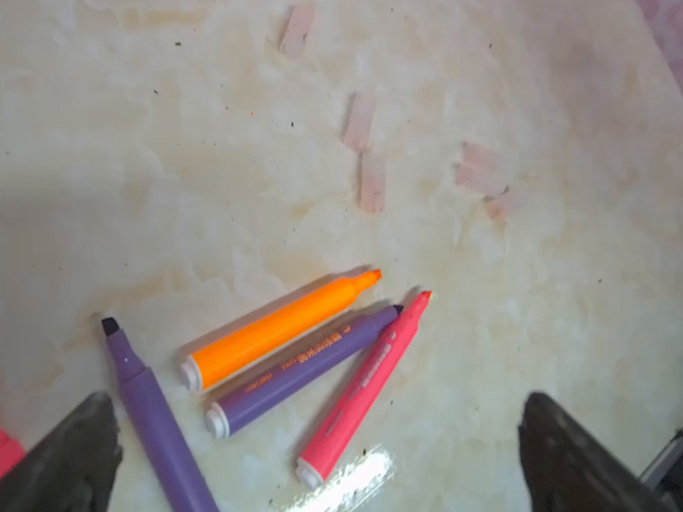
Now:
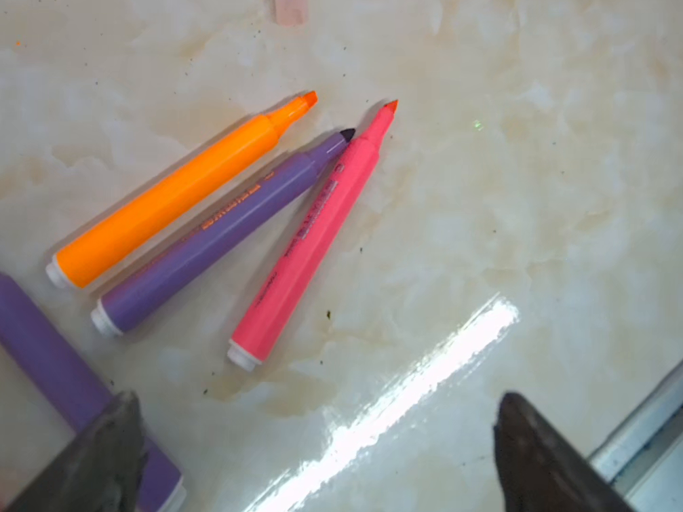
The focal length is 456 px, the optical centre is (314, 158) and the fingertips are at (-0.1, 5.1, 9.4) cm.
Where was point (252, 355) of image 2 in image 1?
[321, 477]
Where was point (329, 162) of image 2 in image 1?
[383, 327]
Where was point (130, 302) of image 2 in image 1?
[243, 411]
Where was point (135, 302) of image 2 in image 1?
[245, 413]
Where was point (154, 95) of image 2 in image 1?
[270, 240]
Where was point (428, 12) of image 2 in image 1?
[452, 227]
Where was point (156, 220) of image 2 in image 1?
[266, 345]
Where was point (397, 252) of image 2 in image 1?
[414, 410]
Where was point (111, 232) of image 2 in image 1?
[235, 349]
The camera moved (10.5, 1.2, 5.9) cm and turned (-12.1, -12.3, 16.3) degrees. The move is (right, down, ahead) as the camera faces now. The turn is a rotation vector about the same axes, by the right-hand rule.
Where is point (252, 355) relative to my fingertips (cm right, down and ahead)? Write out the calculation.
Same point in image 1: (321, 477)
Lens distortion: small
With the camera's turn undone = (321, 477) rotated by (12.1, 12.3, -16.3) degrees = (485, 335)
Disparity in x = 485 - 252 = 233 px
Pixels from centre = 485 - 314 = 171 px
Depth = (focal length * move right - pixels from centre * move ahead) / disparity = (456 * 10.5 - 171 * 5.9) / 233 = (4788 - 1008.9) / 233 = 3779.1 / 233 = 16.2 cm
Right of the camera: about -2.2 cm
Down from the camera: about 6.5 cm
From the fingertips = (right, down, depth) - fingertips = (-2.2, 6.5, 16.2) - (-0.1, 5.1, 9.4) = (-2.1, 1.4, 6.8) cm
Would closing now pinch that exact spot? no
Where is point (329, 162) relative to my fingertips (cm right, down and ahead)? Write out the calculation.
Same point in image 1: (383, 327)
Lens distortion: small
With the camera's turn undone = (383, 327) rotated by (12.1, 12.3, -16.3) degrees = (514, 192)
Disparity in x = 514 - 329 = 185 px
Pixels from centre = 514 - 314 = 200 px
Depth = (focal length * move right - pixels from centre * move ahead) / disparity = (456 * 10.5 - 200 * 5.9) / 185 = (4788 - 1180) / 185 = 3608 / 185 = 19.5 cm
Right of the camera = (x - centre x) * depth / focal length = (329 - 314) * 19.5 / 456 = 0.6 cm
Down from the camera = (y - centre y) * depth / focal length = (162 - 158) * 19.5 / 456 = 0.2 cm
From the fingertips = (right, down, depth) - fingertips = (0.6, 0.2, 19.5) - (-0.1, 5.1, 9.4) = (0.7, -4.9, 10.1) cm
Would closing now pinch that exact spot? no
